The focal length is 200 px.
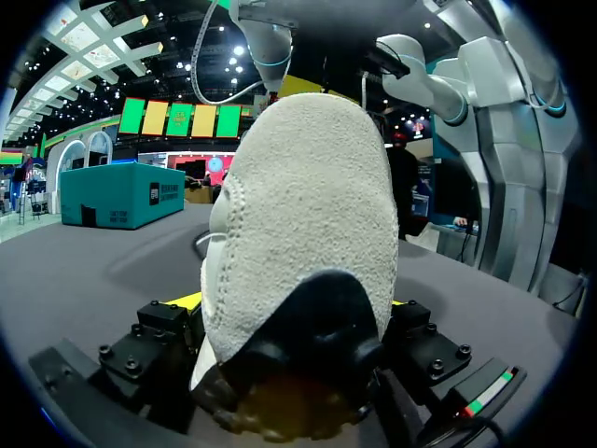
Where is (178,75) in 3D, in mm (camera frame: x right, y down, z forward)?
(-3205, -4196, 3694)

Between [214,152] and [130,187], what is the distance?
188.61 inches

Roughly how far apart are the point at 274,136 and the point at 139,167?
41.1 cm

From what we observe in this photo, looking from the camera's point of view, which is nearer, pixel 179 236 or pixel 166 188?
pixel 179 236

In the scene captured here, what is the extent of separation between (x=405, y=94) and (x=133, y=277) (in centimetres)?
63.4

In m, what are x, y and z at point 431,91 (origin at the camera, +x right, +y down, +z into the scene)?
(0.369, -0.350, 0.333)

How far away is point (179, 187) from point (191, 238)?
371 millimetres

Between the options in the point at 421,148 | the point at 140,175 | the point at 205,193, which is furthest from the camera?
the point at 421,148

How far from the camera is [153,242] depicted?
0.268 metres

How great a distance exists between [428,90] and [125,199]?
0.762m

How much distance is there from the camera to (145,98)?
11.922 ft

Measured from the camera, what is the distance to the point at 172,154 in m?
4.236

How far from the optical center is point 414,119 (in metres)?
3.854

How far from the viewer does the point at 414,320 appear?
6.2 cm

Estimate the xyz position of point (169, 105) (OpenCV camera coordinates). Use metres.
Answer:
(-3.354, -3.240, 3.905)

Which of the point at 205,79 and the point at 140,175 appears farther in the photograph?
the point at 205,79

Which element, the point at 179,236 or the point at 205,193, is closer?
the point at 179,236

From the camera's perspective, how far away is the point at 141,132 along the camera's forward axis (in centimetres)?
381.0

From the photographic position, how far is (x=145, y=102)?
142.79 inches

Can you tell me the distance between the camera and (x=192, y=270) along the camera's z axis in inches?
7.83

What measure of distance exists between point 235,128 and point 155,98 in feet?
9.130

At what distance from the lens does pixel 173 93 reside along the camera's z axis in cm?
388.7

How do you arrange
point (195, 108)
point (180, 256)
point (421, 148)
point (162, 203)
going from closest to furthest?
1. point (180, 256)
2. point (162, 203)
3. point (421, 148)
4. point (195, 108)
